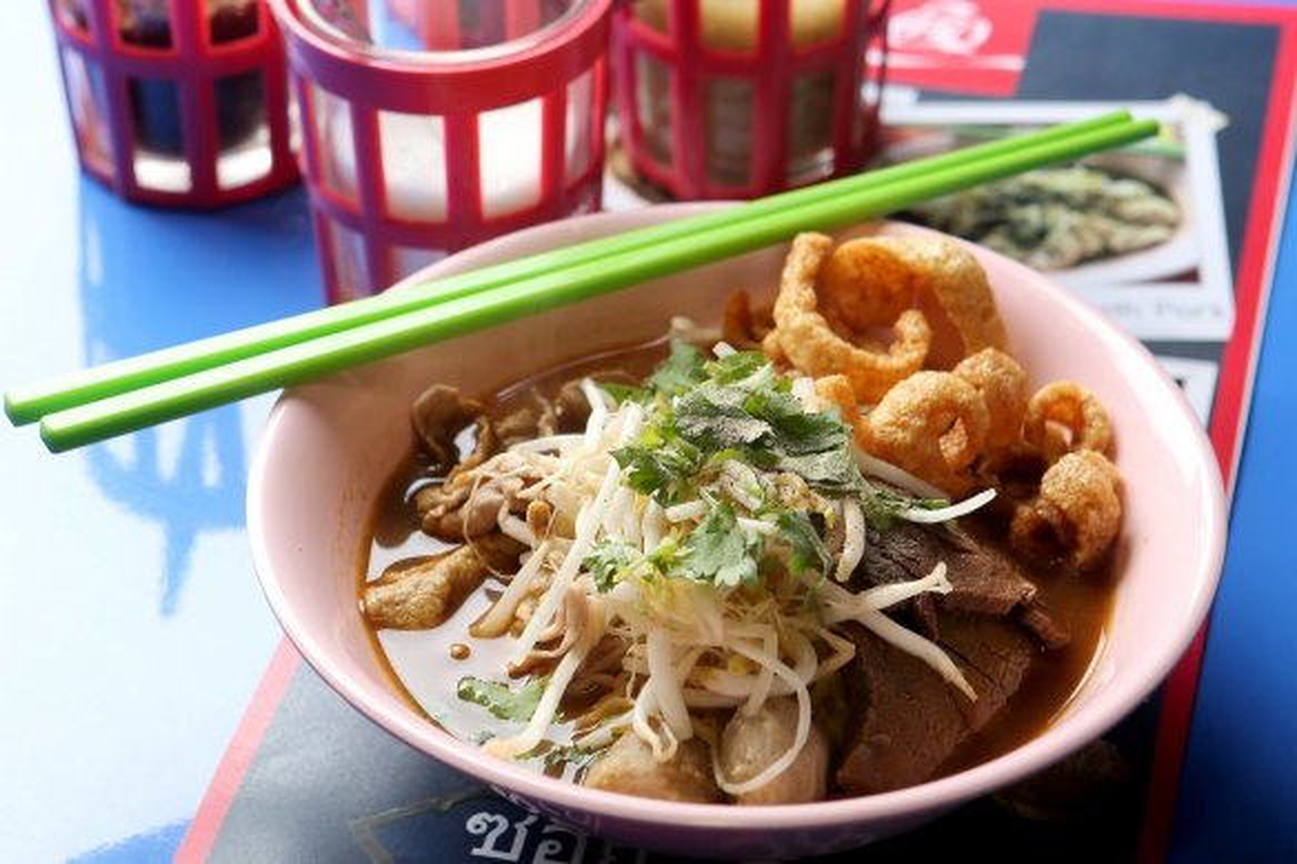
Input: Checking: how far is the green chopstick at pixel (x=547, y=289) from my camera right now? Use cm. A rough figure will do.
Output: I'd estimate 53 cm.
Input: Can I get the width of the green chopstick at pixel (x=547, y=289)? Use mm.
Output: Best guess: 7 mm.
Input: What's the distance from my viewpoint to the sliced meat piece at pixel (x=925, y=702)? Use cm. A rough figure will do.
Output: 47 cm, roughly.
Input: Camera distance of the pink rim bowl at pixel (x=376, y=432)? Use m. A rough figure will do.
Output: It's roughly 0.52 m from the lens.
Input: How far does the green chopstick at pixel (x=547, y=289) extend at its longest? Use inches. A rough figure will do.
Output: 9 in end to end.
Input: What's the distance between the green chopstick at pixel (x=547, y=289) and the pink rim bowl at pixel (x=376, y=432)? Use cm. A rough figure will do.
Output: Around 4 cm, point to point.
